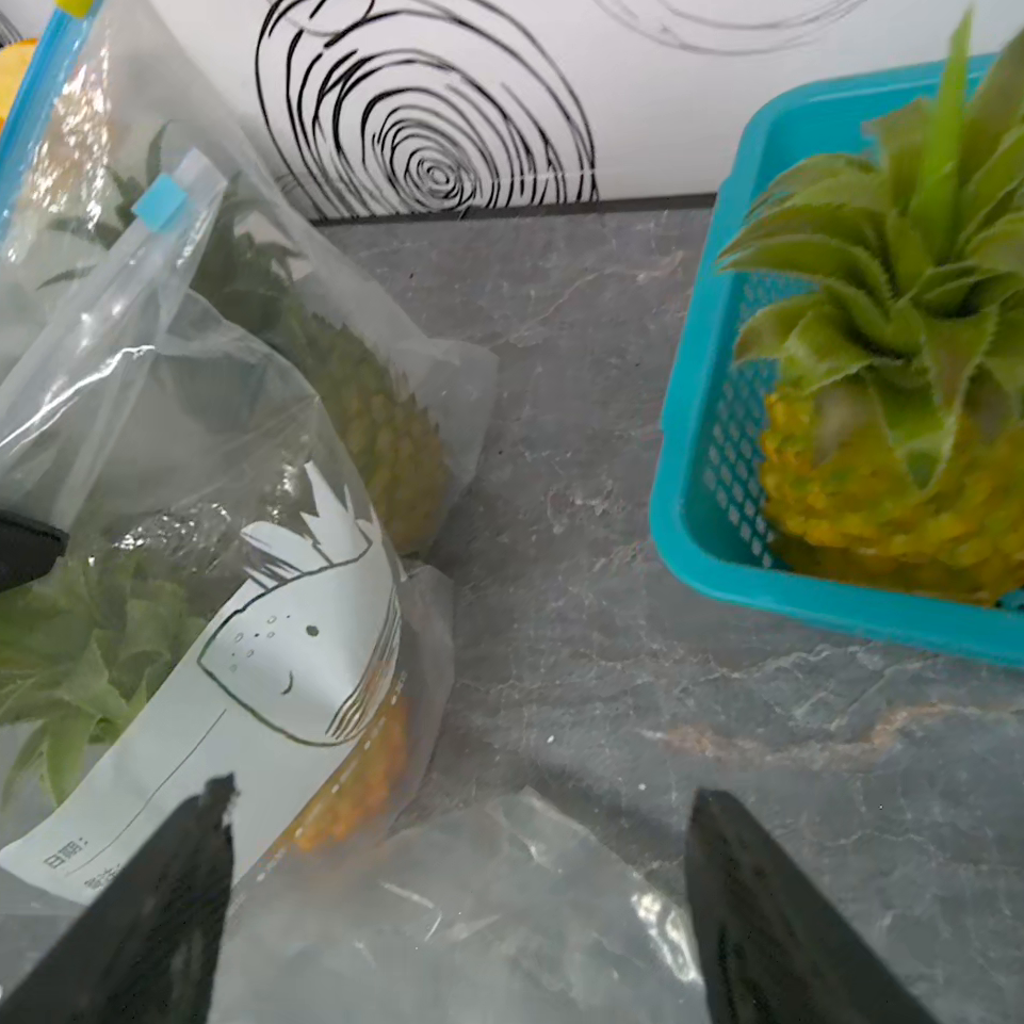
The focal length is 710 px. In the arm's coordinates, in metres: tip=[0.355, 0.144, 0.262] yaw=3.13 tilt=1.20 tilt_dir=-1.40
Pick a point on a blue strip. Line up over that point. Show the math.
Blue strip: at (63, 42)
Spot straight below the gripper: (740, 983)
Gap right in the image ~ -0.127 m
Gap up in the image ~ 0.226 m
Image right, in the arm's axes = (cos(yaw), sin(yaw)) = (cos(3.13), sin(3.13)) = (-1.000, 0.012)
Image up, in the arm's axes = (-sin(yaw), cos(yaw)) = (-0.012, -1.000)
Move = gap right * image right + gap up * image up = -0.127 * (-1.000, 0.012) + 0.226 * (-0.012, -1.000) = (0.124, -0.228) m
Goal = tip + move = (0.355, 0.144) + (0.124, -0.228) = (0.479, -0.084) m
Length of the move = sqrt(0.124**2 + (-0.228)**2) = 0.260 m
Lined up before the move (within 0.02 m)? 0.260 >= 0.02, so no
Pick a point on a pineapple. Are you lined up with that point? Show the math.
Pineapple: at (951, 269)
Spot straight below the gripper: (740, 983)
Gap right in the image ~ 0.109 m
Gap up in the image ~ 0.123 m
Image right, in the arm's axes = (cos(yaw), sin(yaw)) = (cos(3.13), sin(3.13)) = (-1.000, 0.012)
Image up, in the arm's axes = (-sin(yaw), cos(yaw)) = (-0.012, -1.000)
Move = gap right * image right + gap up * image up = 0.109 * (-1.000, 0.012) + 0.123 * (-0.012, -1.000) = (-0.110, -0.122) m
Goal = tip + move = (0.355, 0.144) + (-0.110, -0.122) = (0.245, 0.022) m
Length of the move = sqrt((-0.110)**2 + (-0.122)**2) = 0.164 m
Lined up (within 0.02 m)? 0.164 >= 0.02, so no
